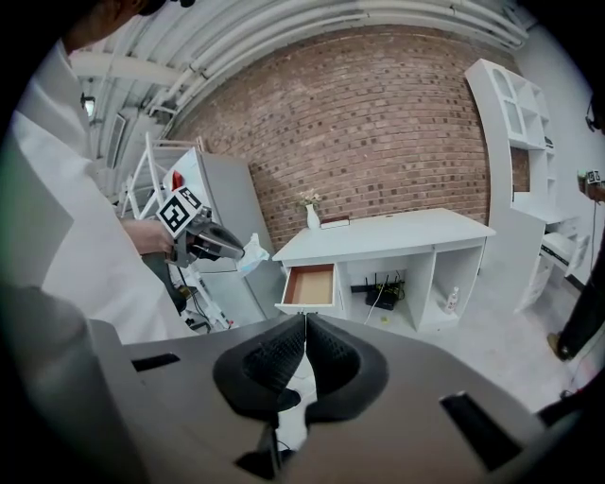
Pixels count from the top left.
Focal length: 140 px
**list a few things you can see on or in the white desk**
vase with flowers, open drawer, black cables, bottle

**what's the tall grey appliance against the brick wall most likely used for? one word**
refrigeration

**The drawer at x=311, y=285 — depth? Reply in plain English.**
Depth: 0.95m.

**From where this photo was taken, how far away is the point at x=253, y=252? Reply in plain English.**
About 0.30m from the camera.

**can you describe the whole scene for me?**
it's a fisheye view of a room with a brick wall, a white desk with one drawer pulled open, and a white shelf unit on the right. on the left, a person in white is holding a gripper with a black and white marker on it, and its jaws are by something pale and crumpled. another dark gripper fills the bottom of the view.

